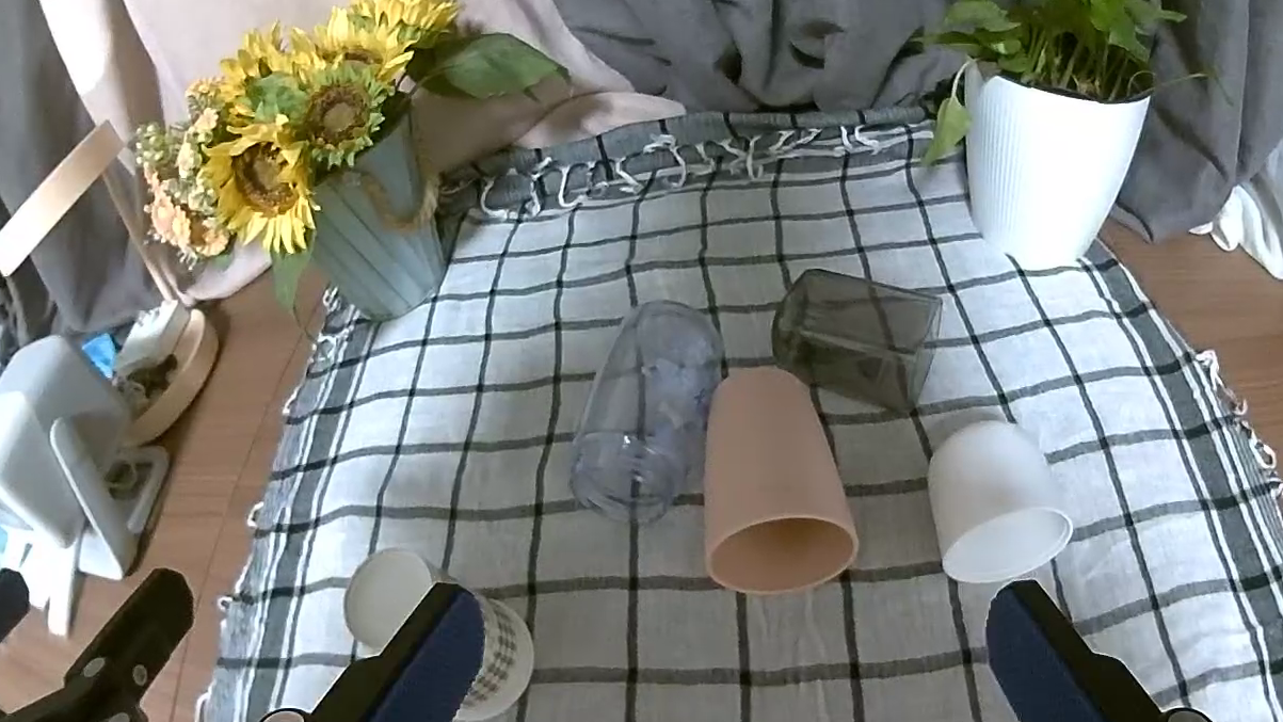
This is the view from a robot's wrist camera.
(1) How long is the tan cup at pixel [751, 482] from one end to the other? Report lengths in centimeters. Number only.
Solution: 12.2
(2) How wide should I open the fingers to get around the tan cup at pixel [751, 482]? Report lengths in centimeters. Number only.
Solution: 6.6
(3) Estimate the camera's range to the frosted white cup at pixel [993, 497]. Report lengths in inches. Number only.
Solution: 11.4
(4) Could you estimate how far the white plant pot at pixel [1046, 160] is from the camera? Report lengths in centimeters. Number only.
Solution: 39.2
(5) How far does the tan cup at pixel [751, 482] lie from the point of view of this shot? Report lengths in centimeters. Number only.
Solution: 30.9
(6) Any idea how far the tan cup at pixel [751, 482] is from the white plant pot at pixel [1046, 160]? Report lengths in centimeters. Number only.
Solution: 30.2
